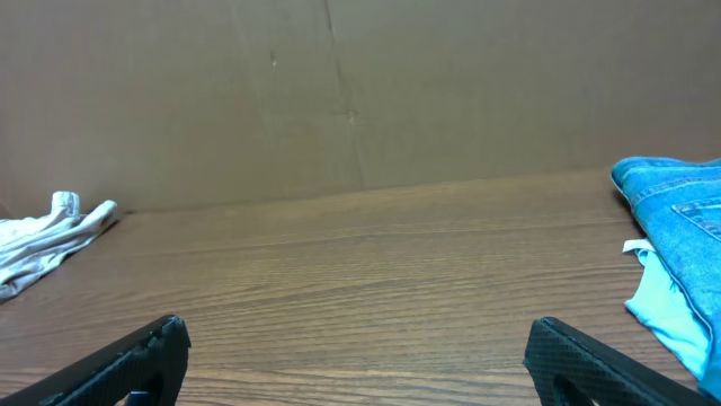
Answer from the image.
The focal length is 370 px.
Compute the distance from the fingertips to the pocket. (in centimetres)
43.8
